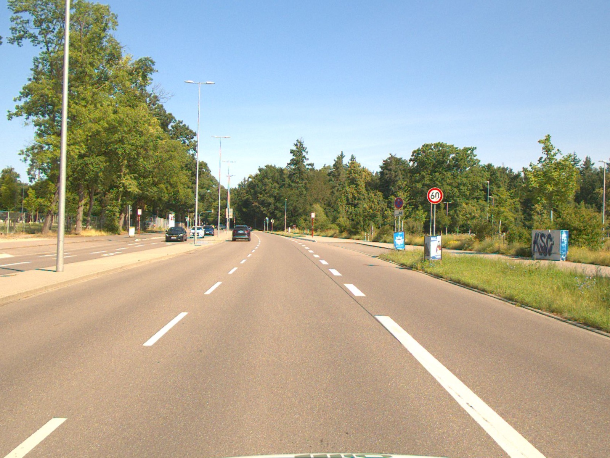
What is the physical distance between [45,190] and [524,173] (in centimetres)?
4307

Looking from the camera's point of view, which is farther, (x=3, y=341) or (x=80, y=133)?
(x=80, y=133)

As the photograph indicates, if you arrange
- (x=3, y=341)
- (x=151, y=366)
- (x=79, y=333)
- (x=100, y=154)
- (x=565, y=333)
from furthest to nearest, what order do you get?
(x=100, y=154)
(x=565, y=333)
(x=79, y=333)
(x=3, y=341)
(x=151, y=366)

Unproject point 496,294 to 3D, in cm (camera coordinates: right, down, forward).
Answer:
(468, 152, 1501)

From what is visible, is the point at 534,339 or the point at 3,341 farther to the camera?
the point at 534,339

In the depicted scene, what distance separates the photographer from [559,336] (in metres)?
9.38

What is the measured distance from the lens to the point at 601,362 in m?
7.57

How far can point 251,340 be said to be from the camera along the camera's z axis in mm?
8409

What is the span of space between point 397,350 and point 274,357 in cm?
157

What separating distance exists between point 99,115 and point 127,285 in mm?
42934

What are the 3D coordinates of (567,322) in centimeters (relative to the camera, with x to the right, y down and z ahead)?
(464, 158, 1087)

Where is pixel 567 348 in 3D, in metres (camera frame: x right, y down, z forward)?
(3.60, 1.56, 8.41)

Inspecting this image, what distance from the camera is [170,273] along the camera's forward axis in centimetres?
1956

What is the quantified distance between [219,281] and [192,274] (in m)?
2.17

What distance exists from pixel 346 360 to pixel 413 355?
0.86 meters

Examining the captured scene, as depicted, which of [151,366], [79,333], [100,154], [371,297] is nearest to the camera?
[151,366]

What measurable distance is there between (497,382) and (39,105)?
60582 millimetres

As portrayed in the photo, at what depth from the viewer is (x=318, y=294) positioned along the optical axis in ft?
46.3

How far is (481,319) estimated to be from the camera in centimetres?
1092

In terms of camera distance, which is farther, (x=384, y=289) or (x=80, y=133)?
(x=80, y=133)

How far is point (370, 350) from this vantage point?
784cm

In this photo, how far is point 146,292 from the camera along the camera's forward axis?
1413 cm

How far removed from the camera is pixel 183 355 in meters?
7.36
